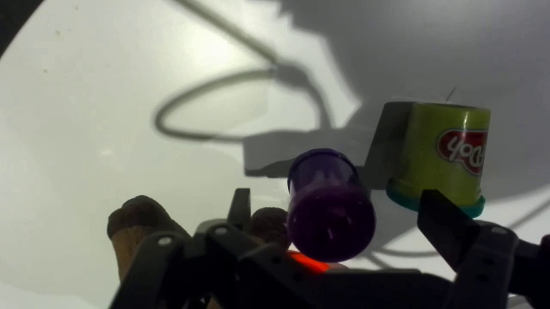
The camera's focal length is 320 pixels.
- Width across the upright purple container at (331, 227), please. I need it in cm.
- 4.3 centimeters
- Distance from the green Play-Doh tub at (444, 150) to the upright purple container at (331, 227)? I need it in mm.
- 71 millimeters
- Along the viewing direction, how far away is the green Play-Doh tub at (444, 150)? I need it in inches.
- 6.4 inches
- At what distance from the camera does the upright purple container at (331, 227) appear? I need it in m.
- 0.164 meters
